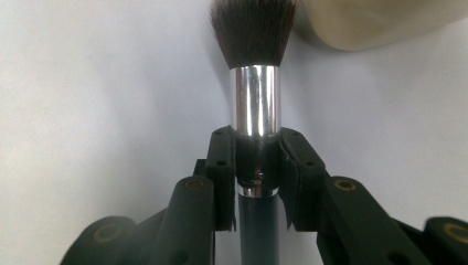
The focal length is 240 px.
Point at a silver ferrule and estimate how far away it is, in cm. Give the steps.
Pixel: (255, 123)
Endpoints: (255, 65), (256, 136)
Apparent size = √((256 − 255)² + (136 − 65)²) = 71 px
Real size ≈ 2.5 cm
Depth = focal length × real size / apparent size = 240 × 2.5 / 71 = 8.5 cm
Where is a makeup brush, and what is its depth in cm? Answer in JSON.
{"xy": [251, 22], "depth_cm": 8.2}
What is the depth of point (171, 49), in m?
0.124
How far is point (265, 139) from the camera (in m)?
0.085
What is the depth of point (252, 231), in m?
0.087
